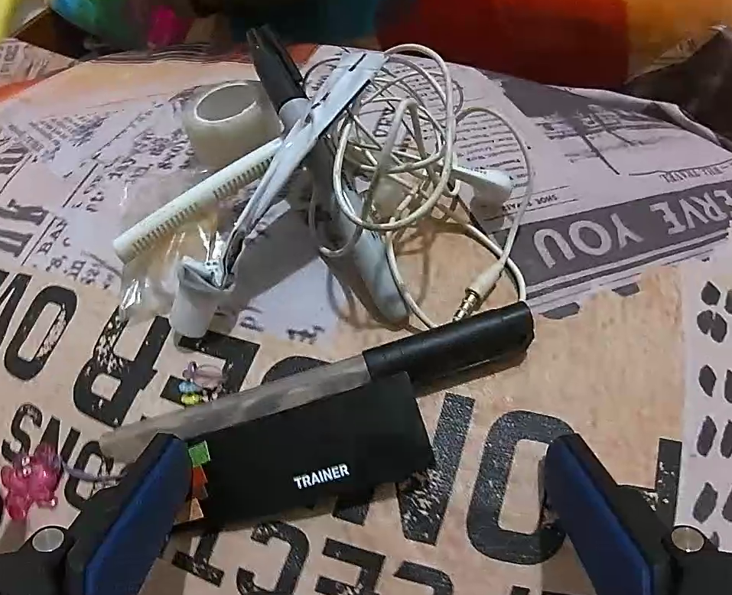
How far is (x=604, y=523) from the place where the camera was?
2.93 inches

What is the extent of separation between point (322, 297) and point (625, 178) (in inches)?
5.14

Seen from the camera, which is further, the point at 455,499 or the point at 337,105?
the point at 337,105

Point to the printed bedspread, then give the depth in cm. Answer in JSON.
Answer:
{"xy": [608, 346], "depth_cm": 12.8}

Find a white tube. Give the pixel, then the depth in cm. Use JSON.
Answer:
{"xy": [196, 204], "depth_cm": 15.3}

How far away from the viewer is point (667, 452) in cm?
10.8

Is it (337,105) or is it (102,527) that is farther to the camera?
(337,105)

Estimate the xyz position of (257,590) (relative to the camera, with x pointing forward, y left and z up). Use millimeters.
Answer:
(99, 27, -73)

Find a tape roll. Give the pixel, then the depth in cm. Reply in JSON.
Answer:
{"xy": [231, 110], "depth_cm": 17.3}

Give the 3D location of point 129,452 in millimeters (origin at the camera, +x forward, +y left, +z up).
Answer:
(121, 70, -45)

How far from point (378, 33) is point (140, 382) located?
28.6 centimetres

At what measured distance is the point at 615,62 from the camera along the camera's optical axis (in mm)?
243

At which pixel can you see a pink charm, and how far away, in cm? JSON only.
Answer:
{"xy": [32, 481], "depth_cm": 11.7}

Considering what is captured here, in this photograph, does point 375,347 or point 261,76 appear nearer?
point 375,347

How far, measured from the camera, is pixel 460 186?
0.551 feet

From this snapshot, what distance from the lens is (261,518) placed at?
110mm

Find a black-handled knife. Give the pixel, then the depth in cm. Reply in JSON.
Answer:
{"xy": [379, 366], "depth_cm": 12.2}

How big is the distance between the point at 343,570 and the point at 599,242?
0.434 feet

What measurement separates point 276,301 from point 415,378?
0.052 meters

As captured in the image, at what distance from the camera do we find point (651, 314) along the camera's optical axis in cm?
13.3

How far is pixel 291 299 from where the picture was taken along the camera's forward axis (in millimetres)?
147

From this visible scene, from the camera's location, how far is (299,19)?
0.311 metres
